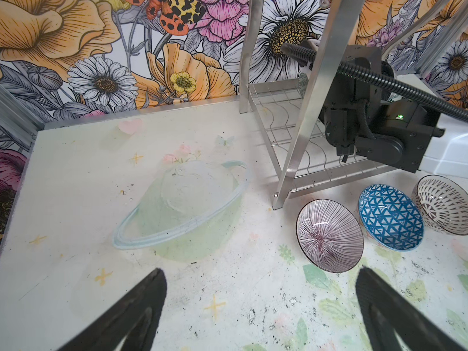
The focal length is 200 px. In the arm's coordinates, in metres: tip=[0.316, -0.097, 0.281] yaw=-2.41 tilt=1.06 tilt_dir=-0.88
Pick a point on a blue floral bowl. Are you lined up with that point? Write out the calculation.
Blue floral bowl: pixel (391, 218)
Where the gripper would land if lowered vertically: (248, 302)
Gap right in the picture ≈ 0.283 m
Gap up in the picture ≈ 0.131 m
Picture right, in the arm's axes = (cos(yaw), sin(yaw)) = (cos(-2.41), sin(-2.41)) = (-0.744, -0.668)
Picture up, in the arm's axes = (-sin(yaw), cos(yaw)) = (0.668, -0.744)
Move = gap right · picture right + gap up · picture up = 0.283 · (-0.744, -0.668) + 0.131 · (0.668, -0.744) = (-0.123, -0.287) m
New position = tip + move = (0.316, -0.097) + (-0.123, -0.287) = (0.193, -0.384) m
Length of the move = √((-0.123)² + (-0.287)²) = 0.312 m
Lined up (within 0.02 m)? 0.312 ≥ 0.02, so no
